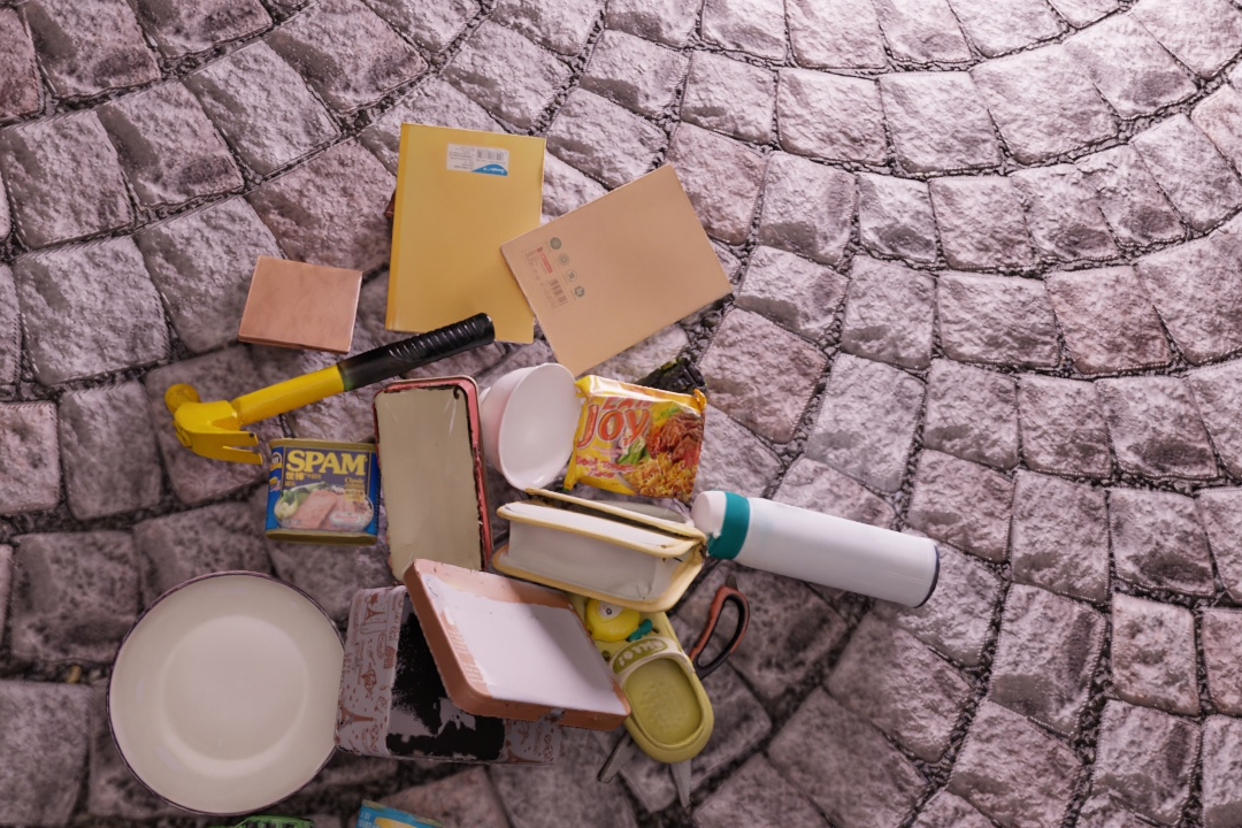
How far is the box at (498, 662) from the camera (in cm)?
81.6
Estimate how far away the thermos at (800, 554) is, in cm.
98.2
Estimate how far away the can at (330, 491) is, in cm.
92.4
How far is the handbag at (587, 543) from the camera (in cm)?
92.1
